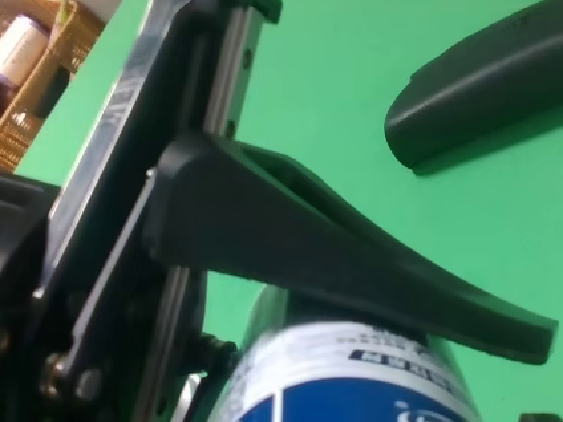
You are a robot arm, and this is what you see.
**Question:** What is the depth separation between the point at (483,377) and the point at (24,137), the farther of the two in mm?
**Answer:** 1025

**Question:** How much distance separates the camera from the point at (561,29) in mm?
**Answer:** 416

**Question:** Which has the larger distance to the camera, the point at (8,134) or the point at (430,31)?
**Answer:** point at (8,134)

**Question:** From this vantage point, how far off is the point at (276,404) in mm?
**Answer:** 104

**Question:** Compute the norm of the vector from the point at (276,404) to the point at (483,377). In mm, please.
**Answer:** 313

